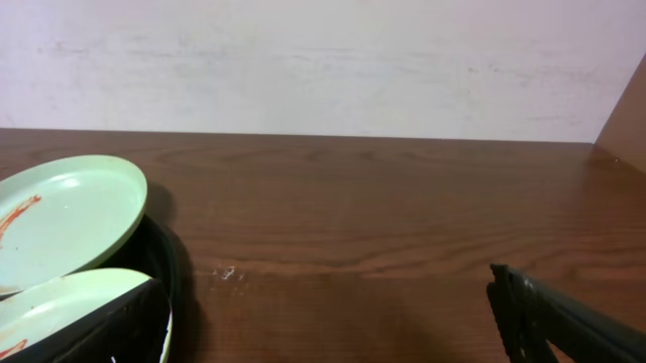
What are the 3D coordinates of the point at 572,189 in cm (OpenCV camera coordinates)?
(38.2, 1.3, 49.0)

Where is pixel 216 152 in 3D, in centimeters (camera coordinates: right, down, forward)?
(-17.3, -4.6, 54.7)

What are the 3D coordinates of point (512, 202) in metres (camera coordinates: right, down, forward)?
(0.267, 0.031, 0.453)

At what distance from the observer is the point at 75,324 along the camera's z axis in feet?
0.23

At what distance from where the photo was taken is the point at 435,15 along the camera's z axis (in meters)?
0.52

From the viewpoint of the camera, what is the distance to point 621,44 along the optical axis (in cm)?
55.1

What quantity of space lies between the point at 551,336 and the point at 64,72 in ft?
2.33

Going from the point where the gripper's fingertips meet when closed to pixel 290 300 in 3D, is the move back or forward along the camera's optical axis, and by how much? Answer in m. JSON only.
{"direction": "forward", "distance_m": 0.202}

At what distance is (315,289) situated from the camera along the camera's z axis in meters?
0.31

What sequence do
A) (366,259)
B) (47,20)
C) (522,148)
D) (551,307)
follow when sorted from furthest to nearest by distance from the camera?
(522,148)
(47,20)
(366,259)
(551,307)

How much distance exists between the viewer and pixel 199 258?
33.7cm

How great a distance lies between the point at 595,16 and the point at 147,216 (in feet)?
2.39

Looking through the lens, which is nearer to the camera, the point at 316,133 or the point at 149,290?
the point at 149,290

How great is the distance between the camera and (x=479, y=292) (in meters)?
0.31

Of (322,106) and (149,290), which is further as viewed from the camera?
(322,106)

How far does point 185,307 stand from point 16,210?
0.23 metres

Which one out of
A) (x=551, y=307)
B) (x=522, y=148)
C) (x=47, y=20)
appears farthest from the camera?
(x=522, y=148)

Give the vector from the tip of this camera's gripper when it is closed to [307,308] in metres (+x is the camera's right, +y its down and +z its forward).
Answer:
(-0.011, 0.079, 0.196)

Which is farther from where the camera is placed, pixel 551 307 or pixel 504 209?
pixel 504 209

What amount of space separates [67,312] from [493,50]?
2.163 ft

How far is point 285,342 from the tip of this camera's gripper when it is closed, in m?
0.19

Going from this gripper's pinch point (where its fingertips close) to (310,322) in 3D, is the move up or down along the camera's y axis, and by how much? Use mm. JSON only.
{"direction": "down", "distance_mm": 87}

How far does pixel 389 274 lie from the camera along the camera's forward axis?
12.96 inches

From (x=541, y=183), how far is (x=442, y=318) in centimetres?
33.8

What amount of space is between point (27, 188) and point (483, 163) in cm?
63.5

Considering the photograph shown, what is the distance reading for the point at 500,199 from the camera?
457mm

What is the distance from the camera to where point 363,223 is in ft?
1.31
